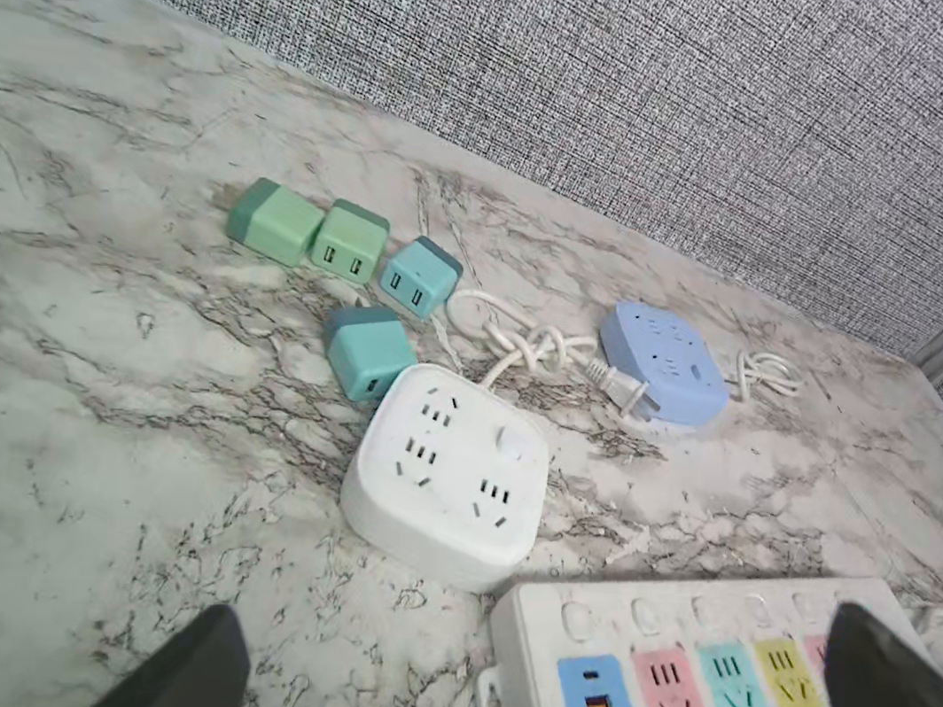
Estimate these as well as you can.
**Question:** You're looking through the wrist camera. How would you move to aim straight at the power strip at (x=655, y=686), in cm? Just the number. Use signs: + is right and up.
**Answer:** (+5.8, -17.7)

**Question:** Compute the distance between the fingertips and the teal plug at (x=418, y=275). Report lengths in cm. Just the number.
**Answer:** 30.7

**Question:** What direction, left or right, puts the gripper in line with the white square socket block at (x=442, y=497)?
**Answer:** left

**Question:** What distance separates the power strip at (x=655, y=686) from the camera, in cm? Just the number.
**Answer:** 26.4

